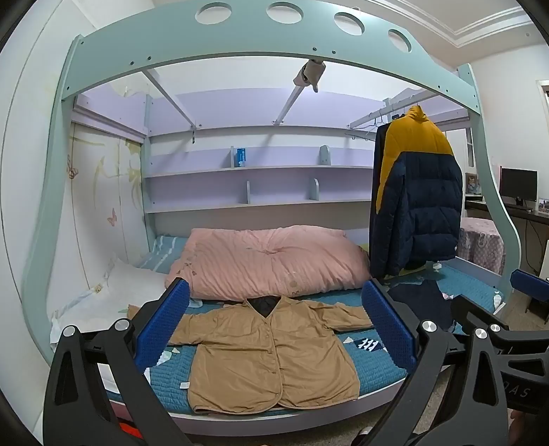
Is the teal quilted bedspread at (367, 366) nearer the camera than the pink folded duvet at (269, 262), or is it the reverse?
teal quilted bedspread
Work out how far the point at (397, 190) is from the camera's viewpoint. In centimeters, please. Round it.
71
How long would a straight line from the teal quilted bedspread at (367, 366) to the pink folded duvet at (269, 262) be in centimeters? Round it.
59
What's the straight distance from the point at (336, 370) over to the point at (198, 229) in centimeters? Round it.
104
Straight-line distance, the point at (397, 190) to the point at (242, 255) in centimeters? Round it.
71
